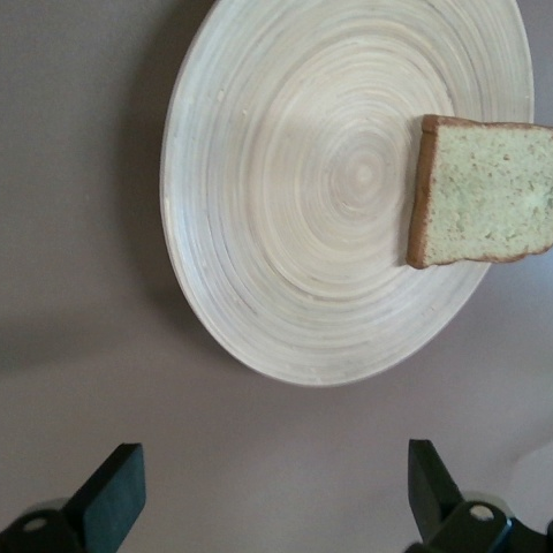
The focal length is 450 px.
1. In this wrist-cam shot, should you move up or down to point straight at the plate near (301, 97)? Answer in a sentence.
Head up to aim at the plate.
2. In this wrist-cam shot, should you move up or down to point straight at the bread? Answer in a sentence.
Head up to aim at the bread.
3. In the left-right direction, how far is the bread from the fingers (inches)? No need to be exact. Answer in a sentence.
It comes to 6 inches to the right.
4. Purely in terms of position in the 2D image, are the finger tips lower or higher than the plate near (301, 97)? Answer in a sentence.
The finger tips are lower in the 2D image.
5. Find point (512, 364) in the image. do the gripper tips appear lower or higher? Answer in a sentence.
The gripper tips are lower in the image.
